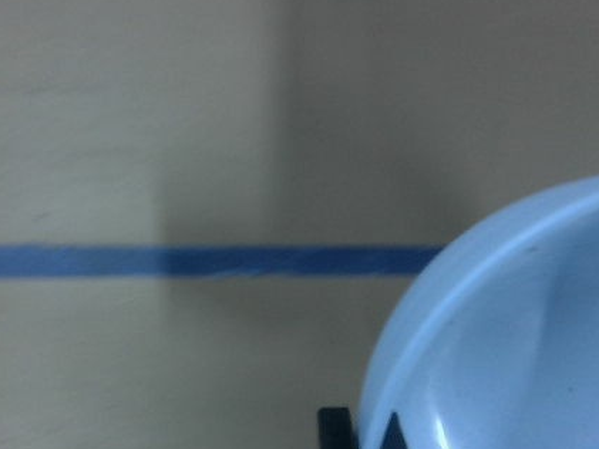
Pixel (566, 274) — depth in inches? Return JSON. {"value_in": 7.1}
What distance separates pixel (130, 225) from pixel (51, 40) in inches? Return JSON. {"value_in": 2.3}
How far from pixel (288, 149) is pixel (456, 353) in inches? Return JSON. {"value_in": 3.1}
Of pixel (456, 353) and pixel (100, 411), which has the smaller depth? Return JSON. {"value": "pixel (456, 353)"}
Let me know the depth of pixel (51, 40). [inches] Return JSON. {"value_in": 7.5}
